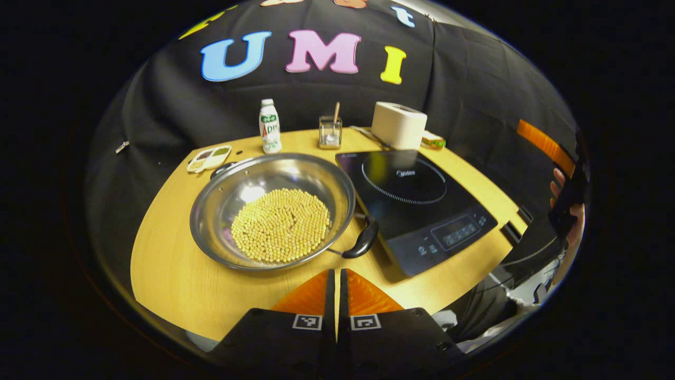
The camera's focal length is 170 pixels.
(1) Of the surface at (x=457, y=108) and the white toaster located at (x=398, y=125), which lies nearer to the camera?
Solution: white toaster located at (x=398, y=125)
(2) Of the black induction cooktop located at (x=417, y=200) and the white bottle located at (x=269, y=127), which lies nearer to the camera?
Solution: black induction cooktop
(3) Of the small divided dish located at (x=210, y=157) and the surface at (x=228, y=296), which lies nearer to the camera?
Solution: surface at (x=228, y=296)
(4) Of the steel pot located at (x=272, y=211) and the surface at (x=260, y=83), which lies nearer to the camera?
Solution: steel pot located at (x=272, y=211)
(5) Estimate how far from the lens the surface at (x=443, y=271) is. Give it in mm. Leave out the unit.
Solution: 204
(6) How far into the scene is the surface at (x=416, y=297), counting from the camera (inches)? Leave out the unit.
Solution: 7
